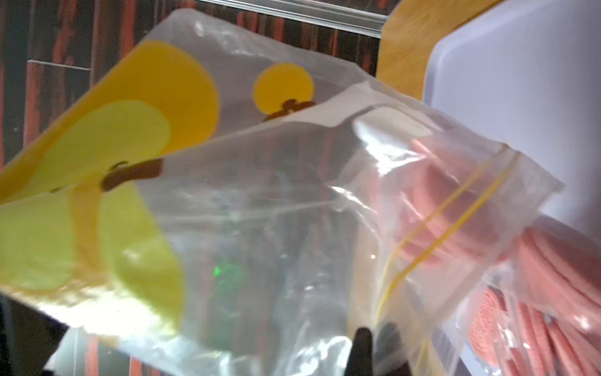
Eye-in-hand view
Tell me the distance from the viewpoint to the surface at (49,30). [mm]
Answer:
Depth: 792 mm.
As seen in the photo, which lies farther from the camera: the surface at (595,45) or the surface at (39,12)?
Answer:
The surface at (39,12) lies farther out.
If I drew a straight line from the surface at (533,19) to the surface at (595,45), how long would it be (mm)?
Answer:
roughly 60 mm
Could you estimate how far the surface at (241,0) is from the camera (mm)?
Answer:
The surface at (241,0) sits about 751 mm away.
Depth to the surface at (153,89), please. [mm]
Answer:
Depth: 150 mm.
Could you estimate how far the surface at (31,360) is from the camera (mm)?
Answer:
It's 182 mm away.
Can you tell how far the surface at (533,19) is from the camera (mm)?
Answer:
Looks like 183 mm.
